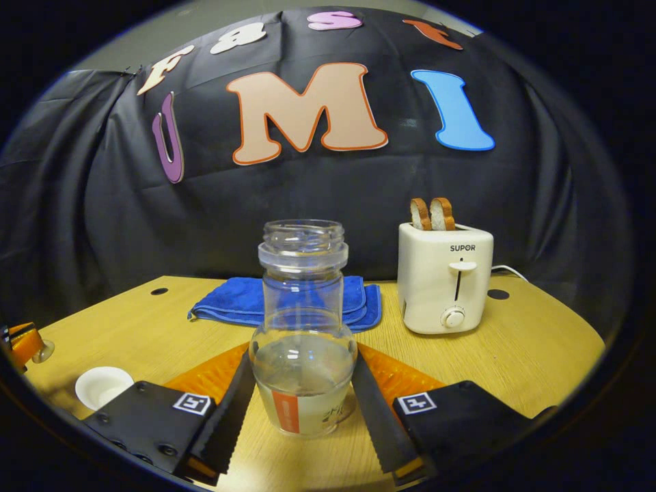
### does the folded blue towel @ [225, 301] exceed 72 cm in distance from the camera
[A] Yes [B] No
[B] No

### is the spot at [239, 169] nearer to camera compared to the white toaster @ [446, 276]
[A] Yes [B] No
[B] No

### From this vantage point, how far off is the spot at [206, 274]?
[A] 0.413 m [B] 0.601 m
[B] 0.601 m

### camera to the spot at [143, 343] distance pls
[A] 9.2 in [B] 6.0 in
[A] 9.2 in

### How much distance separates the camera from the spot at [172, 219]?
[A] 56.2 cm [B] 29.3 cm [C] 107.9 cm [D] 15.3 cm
[A] 56.2 cm

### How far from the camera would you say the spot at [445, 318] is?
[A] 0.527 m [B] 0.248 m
[B] 0.248 m

